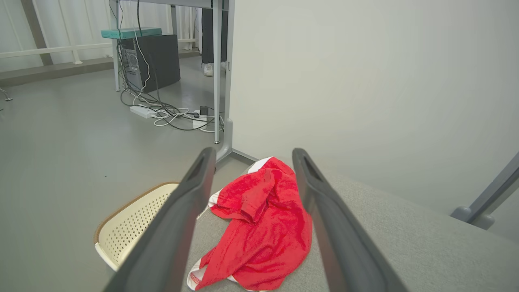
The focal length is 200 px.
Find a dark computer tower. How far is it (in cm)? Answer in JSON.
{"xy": [159, 46], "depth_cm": 187.9}
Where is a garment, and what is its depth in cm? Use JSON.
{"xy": [262, 248], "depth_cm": 29.5}
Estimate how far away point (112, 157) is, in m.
1.074
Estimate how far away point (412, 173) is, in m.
0.663
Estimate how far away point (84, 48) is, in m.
2.510
